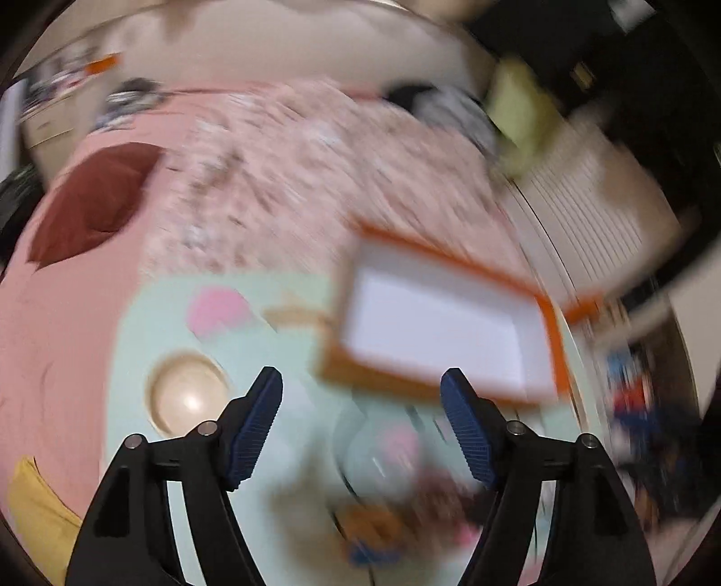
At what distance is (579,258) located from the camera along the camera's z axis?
2.249ft

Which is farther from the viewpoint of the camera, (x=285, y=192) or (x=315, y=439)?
(x=285, y=192)

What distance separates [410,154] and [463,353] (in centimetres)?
71.7

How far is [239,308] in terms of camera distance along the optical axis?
0.773ft

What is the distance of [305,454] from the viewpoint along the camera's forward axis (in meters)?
0.186

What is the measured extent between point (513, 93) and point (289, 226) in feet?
3.304

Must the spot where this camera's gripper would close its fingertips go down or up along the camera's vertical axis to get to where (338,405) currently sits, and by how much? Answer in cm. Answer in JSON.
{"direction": "down", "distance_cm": 5.0}

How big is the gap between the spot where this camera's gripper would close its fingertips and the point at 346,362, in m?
0.050

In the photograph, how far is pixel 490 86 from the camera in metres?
1.027

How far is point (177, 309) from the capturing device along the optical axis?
215 millimetres

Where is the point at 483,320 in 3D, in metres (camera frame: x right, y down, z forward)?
(0.147, 0.023, 0.305)

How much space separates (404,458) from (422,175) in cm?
74.9

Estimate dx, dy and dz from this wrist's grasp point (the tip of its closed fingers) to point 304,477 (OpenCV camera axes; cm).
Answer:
(-4.1, 9.9, 4.5)

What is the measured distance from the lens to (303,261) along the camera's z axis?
42.4cm

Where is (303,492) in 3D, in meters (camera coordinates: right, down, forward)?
(-0.042, 0.144, 0.169)

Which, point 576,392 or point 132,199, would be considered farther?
point 132,199

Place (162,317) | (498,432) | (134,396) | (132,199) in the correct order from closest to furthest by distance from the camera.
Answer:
(498,432) < (134,396) < (162,317) < (132,199)

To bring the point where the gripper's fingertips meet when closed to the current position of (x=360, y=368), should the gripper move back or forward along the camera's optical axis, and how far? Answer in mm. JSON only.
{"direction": "forward", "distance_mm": 55}

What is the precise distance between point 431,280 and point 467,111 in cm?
112.2

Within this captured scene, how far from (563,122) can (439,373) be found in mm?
1065

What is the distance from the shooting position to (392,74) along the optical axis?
39.68 inches

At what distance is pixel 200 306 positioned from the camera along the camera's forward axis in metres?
0.224

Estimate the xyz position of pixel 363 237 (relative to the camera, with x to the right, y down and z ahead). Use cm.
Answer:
(0.3, -5.9, 25.4)

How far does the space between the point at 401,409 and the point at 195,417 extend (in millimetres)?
174

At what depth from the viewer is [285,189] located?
1.790ft

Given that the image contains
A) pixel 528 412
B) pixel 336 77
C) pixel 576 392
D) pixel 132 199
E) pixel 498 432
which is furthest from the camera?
pixel 336 77

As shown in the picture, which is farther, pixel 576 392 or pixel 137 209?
pixel 137 209
